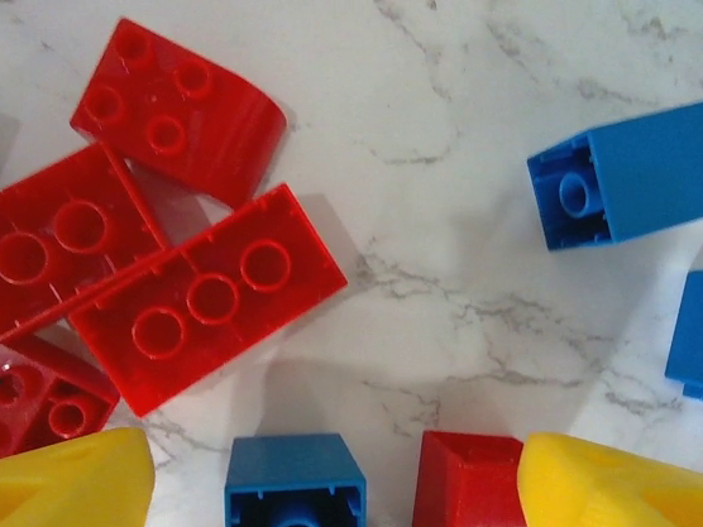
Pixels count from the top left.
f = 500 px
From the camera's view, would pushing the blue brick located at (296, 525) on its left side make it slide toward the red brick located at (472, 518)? Yes.
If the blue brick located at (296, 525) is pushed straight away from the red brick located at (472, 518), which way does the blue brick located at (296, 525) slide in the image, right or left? Left.
